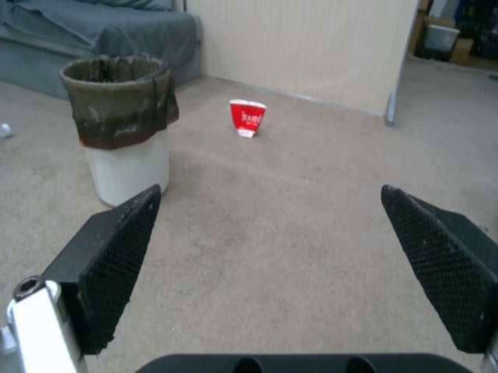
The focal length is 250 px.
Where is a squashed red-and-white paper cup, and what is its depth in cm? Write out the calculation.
Location: (248, 113)
Edge pixels: (231, 116), (261, 121)
Size in the image = √((261 - 231)² + (121 - 116)²) = 30 px
Real size ≈ 12.4 cm
Distance from the camera = focal length × real size / size in the image = 250 × 12.4 / 30 = 103.3 cm
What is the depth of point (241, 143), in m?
0.950
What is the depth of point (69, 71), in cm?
59.2
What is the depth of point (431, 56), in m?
3.525
